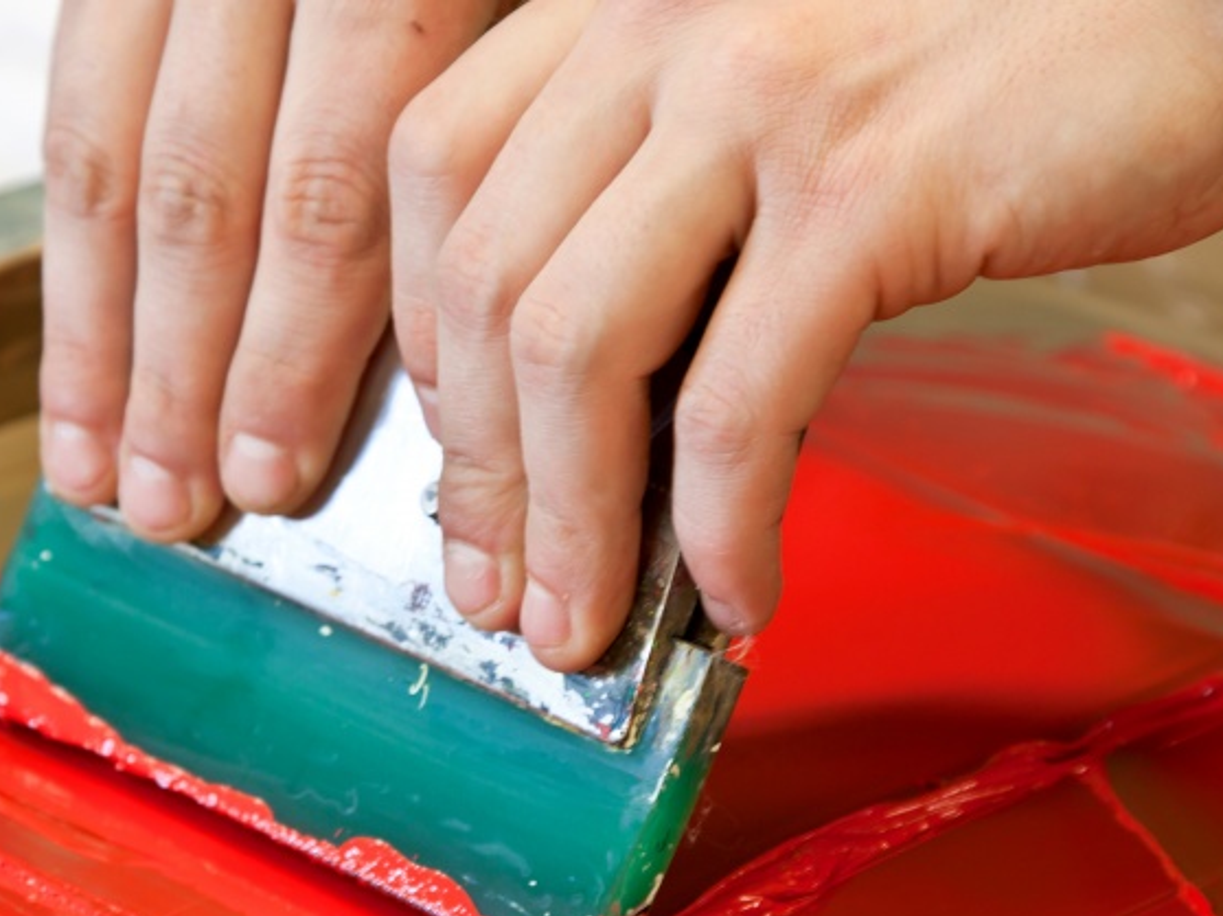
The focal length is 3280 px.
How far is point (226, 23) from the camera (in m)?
0.57
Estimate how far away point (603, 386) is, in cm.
50.7
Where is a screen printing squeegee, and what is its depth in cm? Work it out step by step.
Location: (380, 693)
Edges: (12, 562), (689, 805)
Size in the image = √((689 - 12)² + (805 - 562)²) = 719 px
Real size ≈ 12.2 cm
Distance = focal length · real size / size in the image = 3280 · 12.2 / 719 = 55.7 cm
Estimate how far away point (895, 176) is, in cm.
49.8
